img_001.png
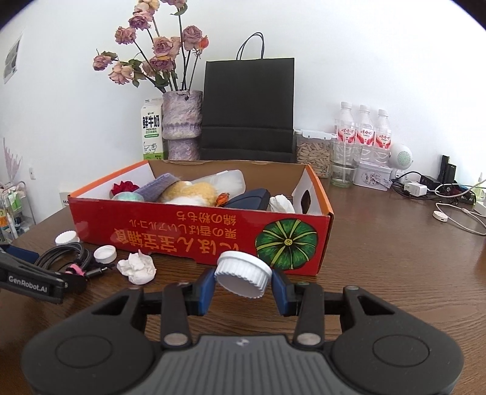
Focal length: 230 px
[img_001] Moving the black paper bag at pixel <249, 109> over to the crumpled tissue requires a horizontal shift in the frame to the left.
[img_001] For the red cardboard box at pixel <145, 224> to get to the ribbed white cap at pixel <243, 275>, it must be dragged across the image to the right.
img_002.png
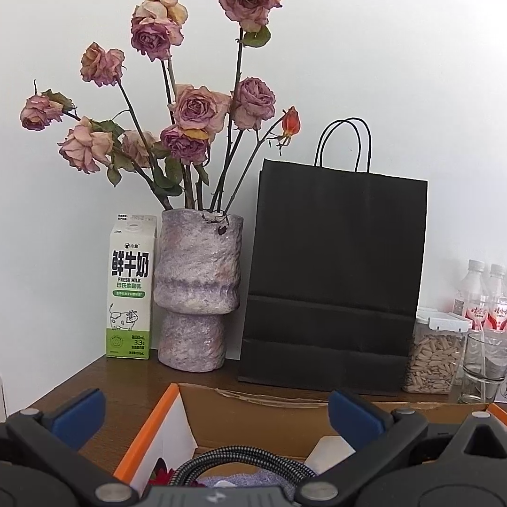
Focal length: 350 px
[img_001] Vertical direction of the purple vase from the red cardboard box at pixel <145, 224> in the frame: up
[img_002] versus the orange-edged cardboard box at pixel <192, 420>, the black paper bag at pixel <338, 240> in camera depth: farther
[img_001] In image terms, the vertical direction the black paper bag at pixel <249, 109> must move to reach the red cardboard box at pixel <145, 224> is down.
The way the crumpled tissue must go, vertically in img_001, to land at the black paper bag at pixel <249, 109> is up.
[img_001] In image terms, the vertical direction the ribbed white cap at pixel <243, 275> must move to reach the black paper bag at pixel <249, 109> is up.
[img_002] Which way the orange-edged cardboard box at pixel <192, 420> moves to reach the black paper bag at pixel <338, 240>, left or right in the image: right.
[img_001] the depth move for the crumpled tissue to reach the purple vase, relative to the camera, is farther
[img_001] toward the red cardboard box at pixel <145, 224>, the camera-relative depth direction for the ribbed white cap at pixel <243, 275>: farther
